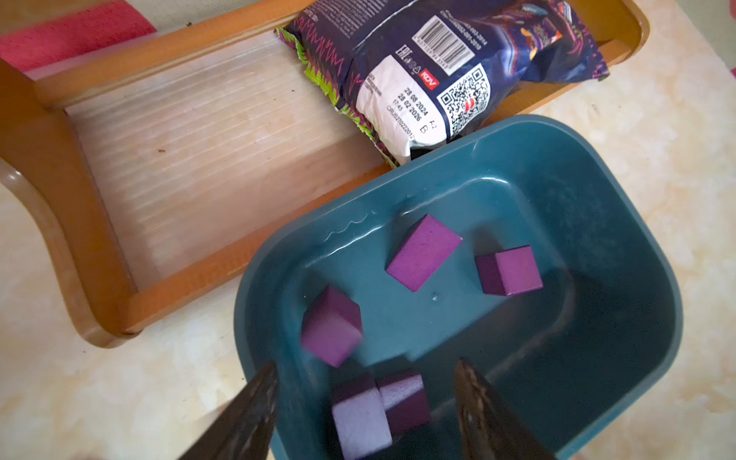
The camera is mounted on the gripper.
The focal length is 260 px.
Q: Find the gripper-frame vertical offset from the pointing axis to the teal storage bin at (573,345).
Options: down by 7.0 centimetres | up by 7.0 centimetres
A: down by 7.0 centimetres
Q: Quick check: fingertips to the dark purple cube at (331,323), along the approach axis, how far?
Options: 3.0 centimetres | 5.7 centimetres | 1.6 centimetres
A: 5.7 centimetres
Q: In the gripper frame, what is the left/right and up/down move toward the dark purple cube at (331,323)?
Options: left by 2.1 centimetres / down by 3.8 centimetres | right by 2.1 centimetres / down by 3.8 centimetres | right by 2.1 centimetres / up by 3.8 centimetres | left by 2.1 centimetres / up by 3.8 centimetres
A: left by 2.1 centimetres / down by 3.8 centimetres
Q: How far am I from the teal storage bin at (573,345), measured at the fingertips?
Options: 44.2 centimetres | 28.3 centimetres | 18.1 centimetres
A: 18.1 centimetres
